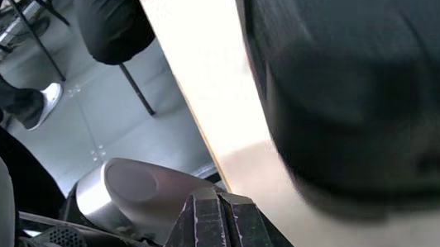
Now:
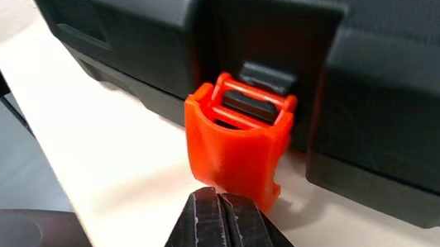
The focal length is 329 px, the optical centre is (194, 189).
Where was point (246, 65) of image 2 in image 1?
out of view
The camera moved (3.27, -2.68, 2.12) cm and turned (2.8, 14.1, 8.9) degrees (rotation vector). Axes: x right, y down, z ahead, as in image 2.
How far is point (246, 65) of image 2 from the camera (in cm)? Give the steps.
Match in image 1: out of view, so can't triangulate
Depth by eye ≈ 8.9 cm
